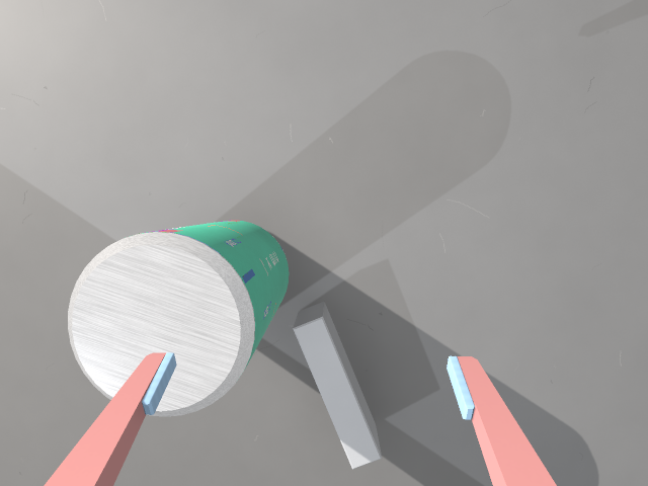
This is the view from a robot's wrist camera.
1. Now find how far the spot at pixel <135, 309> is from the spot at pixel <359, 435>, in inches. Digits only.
5.8
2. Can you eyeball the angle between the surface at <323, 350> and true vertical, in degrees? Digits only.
90
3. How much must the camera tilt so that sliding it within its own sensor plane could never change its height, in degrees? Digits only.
5
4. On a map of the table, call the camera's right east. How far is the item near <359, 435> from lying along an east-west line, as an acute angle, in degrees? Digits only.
68
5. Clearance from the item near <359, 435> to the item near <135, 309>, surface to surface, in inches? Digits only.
0.5
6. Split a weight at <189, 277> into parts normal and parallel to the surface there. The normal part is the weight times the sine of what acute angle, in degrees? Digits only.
90
